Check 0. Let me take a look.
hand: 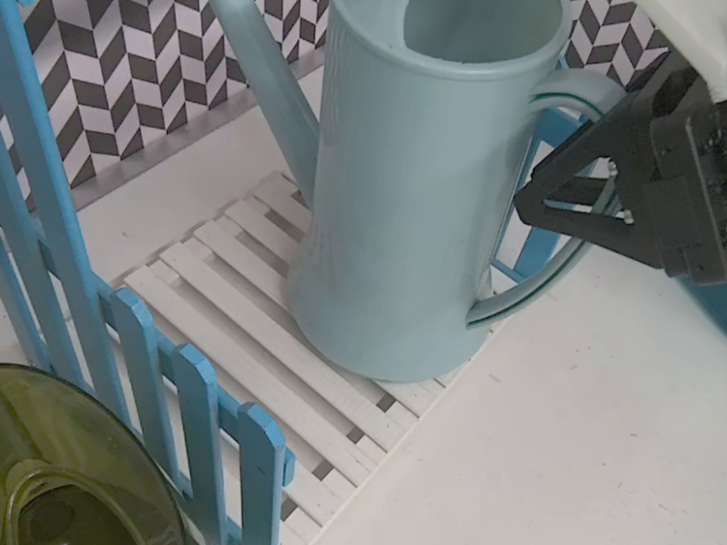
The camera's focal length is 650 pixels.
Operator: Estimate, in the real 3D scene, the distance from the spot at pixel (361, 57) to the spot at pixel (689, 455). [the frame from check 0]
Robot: roughly 346 millimetres
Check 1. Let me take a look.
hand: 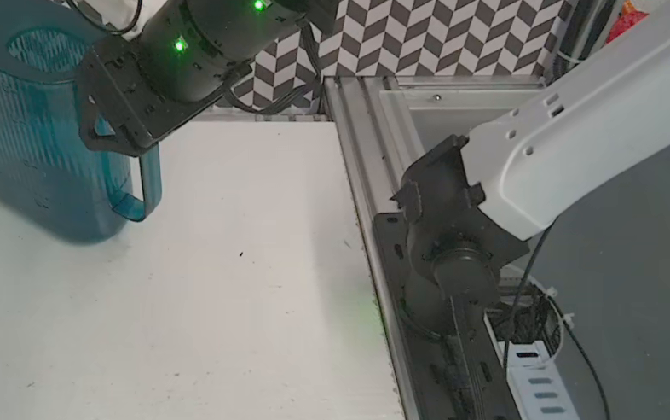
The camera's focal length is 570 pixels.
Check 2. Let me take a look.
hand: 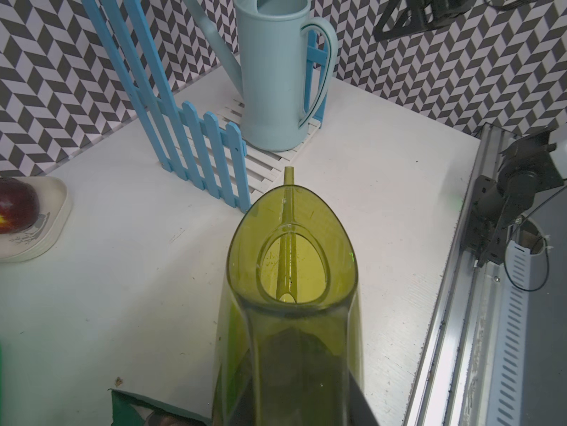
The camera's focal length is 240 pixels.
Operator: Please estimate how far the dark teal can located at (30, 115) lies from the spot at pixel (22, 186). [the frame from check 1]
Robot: roughly 91 millimetres
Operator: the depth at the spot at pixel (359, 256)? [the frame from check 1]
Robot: roughly 535 millimetres
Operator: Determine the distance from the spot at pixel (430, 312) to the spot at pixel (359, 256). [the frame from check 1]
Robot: roughly 93 millimetres
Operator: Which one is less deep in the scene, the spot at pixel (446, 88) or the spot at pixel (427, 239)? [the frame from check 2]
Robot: the spot at pixel (427, 239)
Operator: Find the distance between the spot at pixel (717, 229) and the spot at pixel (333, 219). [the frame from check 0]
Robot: roughly 190 millimetres
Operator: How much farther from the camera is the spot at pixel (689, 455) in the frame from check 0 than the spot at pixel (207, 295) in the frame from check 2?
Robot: 110 millimetres
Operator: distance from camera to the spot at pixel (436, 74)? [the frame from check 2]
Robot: roughly 612 millimetres
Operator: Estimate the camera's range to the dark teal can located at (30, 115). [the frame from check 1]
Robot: roughly 380 millimetres
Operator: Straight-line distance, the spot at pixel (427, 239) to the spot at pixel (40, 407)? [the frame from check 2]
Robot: roughly 589 millimetres
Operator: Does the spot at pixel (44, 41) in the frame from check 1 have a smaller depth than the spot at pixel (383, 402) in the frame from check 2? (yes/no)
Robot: no
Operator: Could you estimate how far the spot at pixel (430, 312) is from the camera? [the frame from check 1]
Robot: roughly 461 millimetres
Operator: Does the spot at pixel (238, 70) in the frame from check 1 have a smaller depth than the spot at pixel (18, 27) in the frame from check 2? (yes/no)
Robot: yes
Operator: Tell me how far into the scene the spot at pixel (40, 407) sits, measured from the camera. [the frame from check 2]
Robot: roughly 269 millimetres
